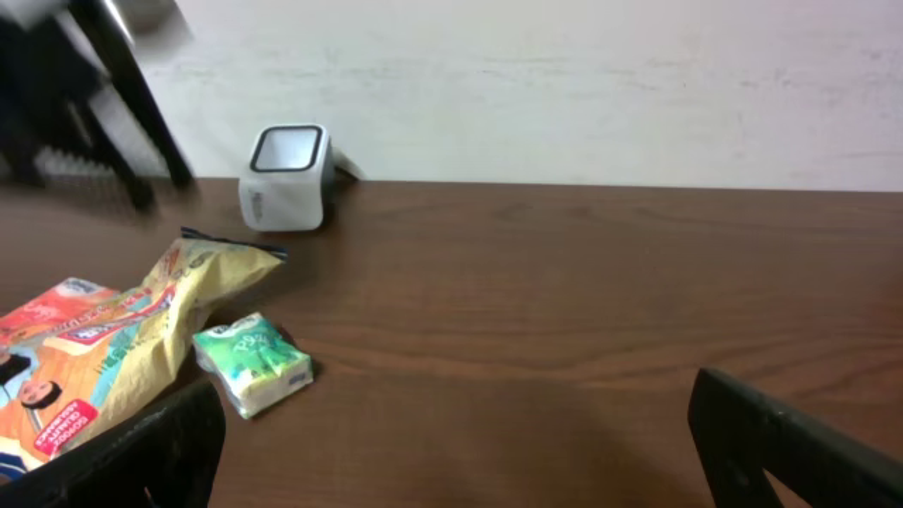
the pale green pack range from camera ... 0.290 m
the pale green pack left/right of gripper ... Left
